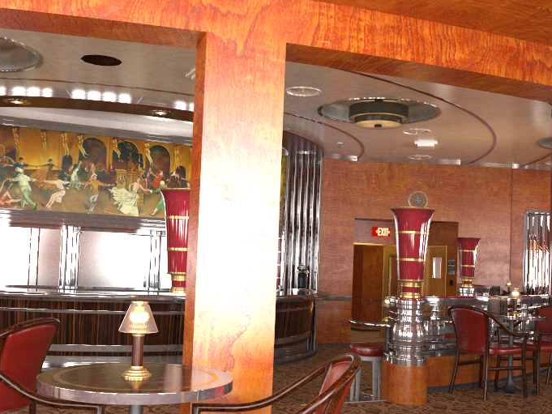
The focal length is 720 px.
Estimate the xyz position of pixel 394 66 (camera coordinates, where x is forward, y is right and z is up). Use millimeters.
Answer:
(3356, 549, 653)

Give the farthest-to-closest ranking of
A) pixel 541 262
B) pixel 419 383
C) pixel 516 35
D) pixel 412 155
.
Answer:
pixel 541 262
pixel 412 155
pixel 419 383
pixel 516 35

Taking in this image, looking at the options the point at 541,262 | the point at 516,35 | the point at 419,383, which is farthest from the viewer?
the point at 541,262

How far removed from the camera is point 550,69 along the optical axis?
11.8 feet

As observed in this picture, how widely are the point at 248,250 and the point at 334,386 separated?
0.92 m

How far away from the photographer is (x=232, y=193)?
2965mm

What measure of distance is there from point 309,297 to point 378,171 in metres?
3.83

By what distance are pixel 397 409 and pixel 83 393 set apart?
3970 mm

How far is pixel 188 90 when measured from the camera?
8947 millimetres

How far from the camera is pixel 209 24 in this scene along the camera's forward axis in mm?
2984

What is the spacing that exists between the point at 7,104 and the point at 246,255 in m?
8.02

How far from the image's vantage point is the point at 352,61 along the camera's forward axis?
10.8 ft

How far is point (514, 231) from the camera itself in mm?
13949

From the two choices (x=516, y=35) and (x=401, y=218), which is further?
(x=401, y=218)

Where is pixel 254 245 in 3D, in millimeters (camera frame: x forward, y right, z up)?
(2979, -87, -158)

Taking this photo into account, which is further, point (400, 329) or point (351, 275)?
point (351, 275)

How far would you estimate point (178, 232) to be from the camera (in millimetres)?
5161

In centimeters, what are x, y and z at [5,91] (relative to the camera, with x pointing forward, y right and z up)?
(942, -350, 150)

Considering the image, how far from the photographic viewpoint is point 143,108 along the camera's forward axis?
388 inches

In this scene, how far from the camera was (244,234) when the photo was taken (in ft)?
9.74

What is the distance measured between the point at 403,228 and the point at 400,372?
3.89ft

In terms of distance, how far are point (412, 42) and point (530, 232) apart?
11822 mm
